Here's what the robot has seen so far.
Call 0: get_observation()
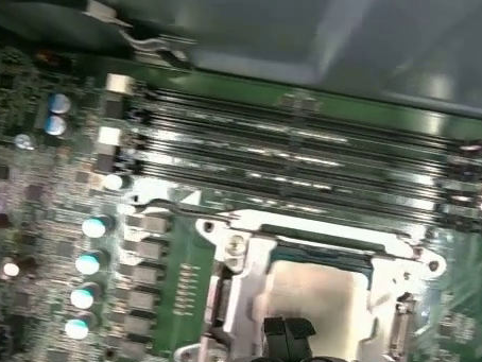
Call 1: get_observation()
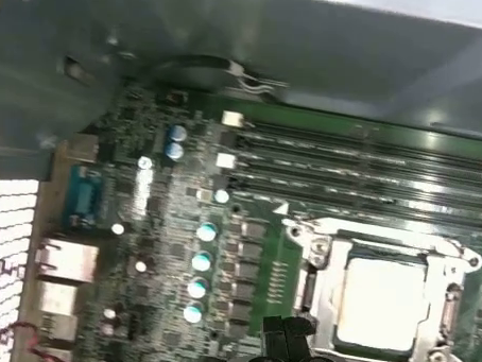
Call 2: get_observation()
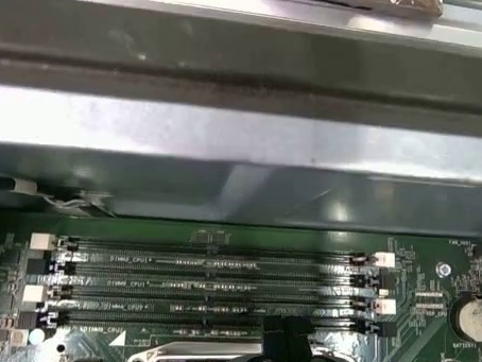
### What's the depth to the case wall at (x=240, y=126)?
53 mm.

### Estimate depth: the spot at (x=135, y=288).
187 mm.

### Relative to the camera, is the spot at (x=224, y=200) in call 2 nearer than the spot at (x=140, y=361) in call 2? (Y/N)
Y.

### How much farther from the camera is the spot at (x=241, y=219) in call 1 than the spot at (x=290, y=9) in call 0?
110 mm.

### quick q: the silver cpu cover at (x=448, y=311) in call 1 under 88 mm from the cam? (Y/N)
N.

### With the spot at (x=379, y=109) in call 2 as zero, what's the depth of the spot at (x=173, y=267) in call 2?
135 mm.

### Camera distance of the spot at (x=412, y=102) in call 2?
57 mm.

